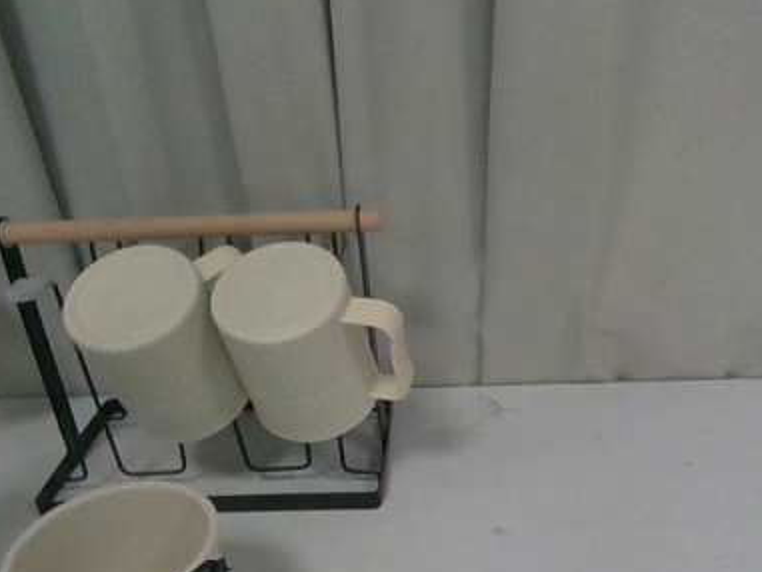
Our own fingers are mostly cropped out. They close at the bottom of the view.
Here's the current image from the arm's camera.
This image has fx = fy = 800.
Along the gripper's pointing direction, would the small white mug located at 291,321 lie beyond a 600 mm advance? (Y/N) N.
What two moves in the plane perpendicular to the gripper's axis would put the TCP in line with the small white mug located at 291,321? Left by 98 mm, down by 113 mm.
